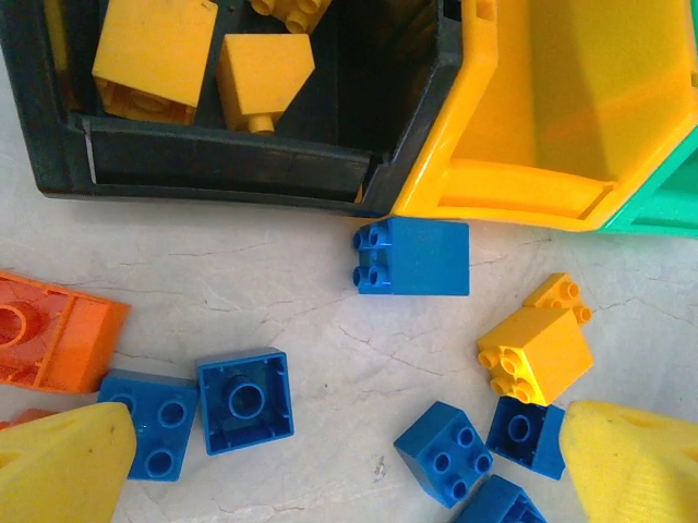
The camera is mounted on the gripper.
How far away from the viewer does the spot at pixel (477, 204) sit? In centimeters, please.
18.2 centimeters
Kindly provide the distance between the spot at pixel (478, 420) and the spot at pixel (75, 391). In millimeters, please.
182 millimeters
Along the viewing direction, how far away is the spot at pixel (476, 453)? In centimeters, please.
19.1 centimeters
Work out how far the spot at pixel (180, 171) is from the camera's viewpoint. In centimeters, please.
13.8 centimeters
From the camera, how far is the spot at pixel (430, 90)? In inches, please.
5.4 inches
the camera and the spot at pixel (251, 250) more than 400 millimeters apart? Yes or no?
no
